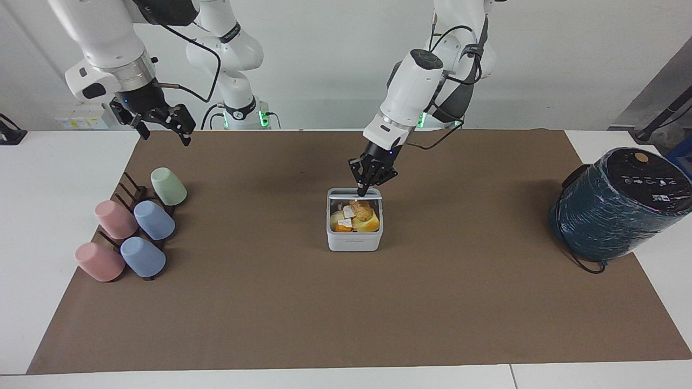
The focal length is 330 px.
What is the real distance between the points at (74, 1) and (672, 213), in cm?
118.5
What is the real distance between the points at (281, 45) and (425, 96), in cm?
121.5
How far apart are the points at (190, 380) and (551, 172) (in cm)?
124.5
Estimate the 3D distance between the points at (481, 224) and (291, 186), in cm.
61.3
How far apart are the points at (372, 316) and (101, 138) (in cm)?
113.1
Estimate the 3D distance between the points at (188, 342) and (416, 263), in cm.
62.0
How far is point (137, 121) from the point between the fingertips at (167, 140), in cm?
7.5
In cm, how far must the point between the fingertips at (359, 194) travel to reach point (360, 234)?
10.8
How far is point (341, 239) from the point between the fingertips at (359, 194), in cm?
13.1
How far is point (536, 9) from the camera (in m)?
1.53
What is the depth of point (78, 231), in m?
0.97
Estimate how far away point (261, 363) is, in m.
0.78
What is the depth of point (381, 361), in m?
0.79
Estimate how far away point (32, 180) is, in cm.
107.3
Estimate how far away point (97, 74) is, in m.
0.52
